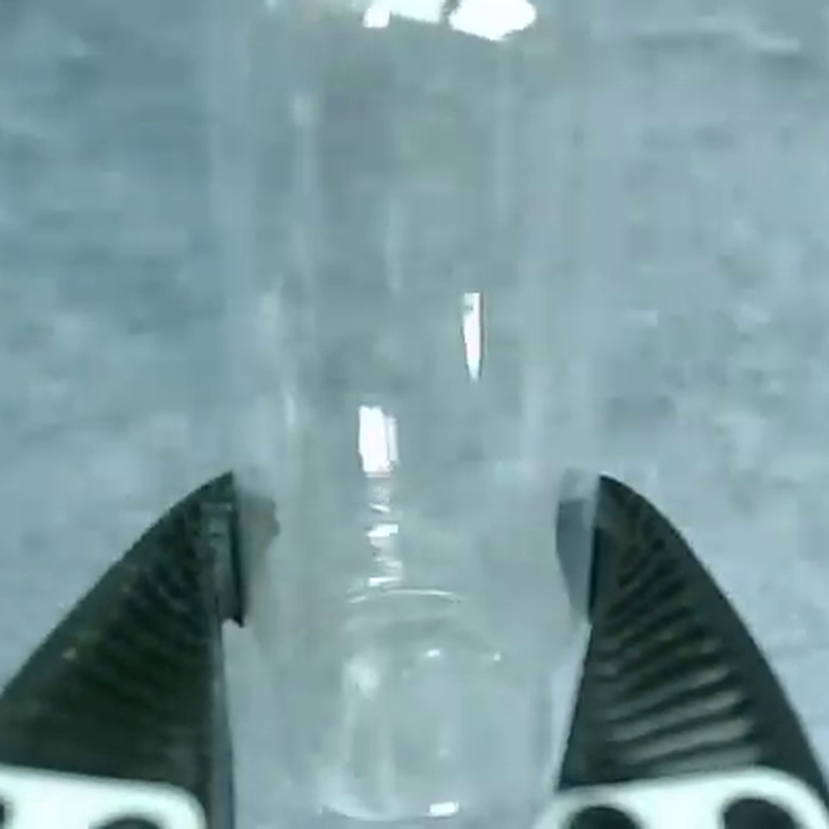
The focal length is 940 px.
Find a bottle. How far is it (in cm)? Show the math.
Position in the image: (402, 55)
Edge pixels: (228, 334), (599, 315)
Size in pixels = √((599 − 228)² + (334 − 315)²) = 371 px
Real size ≈ 5.6 cm
Distance = focal length × real size ÷ size in pixels = 940 × 5.6 ÷ 371 = 14.2 cm
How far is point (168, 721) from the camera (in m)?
0.097
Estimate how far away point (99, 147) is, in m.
0.133
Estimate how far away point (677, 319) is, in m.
0.143
